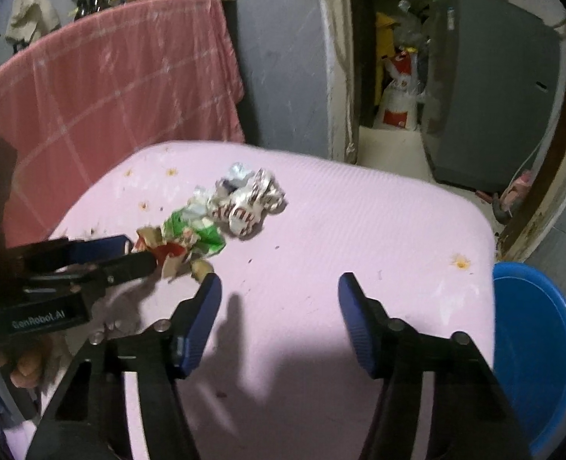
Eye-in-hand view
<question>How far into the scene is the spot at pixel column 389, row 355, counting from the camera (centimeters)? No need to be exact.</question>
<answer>6 centimeters.</answer>
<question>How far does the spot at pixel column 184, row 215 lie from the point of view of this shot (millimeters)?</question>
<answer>Depth: 160 millimeters.</answer>
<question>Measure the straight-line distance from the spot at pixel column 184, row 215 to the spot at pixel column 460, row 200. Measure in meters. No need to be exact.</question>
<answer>My estimate is 0.23 meters.</answer>
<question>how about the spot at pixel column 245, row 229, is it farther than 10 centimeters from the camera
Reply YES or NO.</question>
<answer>YES</answer>
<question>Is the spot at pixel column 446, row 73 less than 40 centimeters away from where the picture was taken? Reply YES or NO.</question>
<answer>NO</answer>
